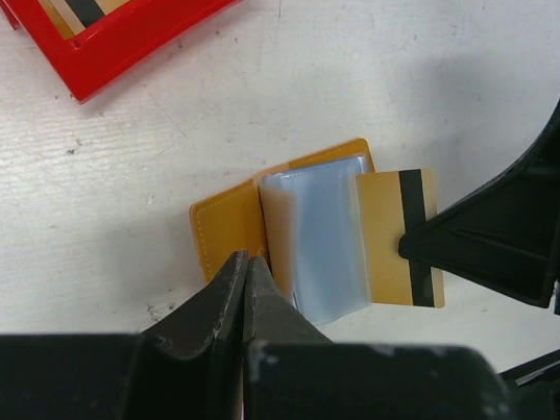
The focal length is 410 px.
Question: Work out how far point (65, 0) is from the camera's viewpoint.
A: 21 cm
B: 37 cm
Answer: A

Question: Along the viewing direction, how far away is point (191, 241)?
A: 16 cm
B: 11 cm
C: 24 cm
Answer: C

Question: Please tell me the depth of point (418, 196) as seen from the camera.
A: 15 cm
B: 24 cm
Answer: B

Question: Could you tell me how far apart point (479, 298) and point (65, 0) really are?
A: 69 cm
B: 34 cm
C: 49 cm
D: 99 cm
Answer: B

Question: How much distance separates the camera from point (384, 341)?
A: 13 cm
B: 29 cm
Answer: B

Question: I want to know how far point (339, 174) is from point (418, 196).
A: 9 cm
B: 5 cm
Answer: B

